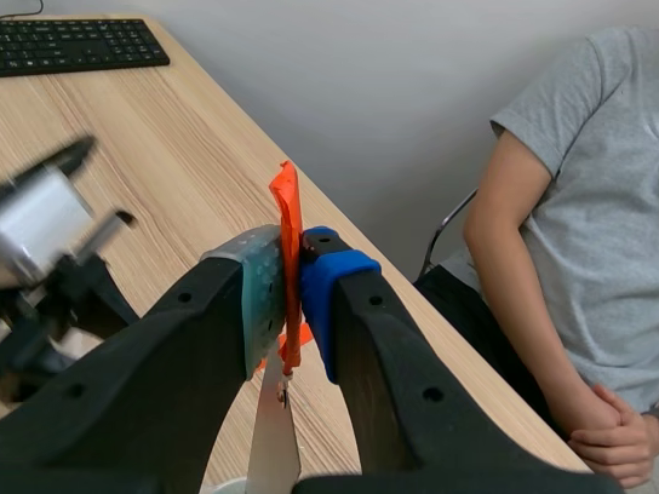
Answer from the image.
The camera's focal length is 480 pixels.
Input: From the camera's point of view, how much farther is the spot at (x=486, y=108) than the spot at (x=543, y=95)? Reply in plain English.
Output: Looks like 17.7 cm.
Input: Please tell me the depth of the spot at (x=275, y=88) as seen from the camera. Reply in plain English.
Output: 89.6 cm or so.
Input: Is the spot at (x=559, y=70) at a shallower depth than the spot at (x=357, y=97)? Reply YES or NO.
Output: YES
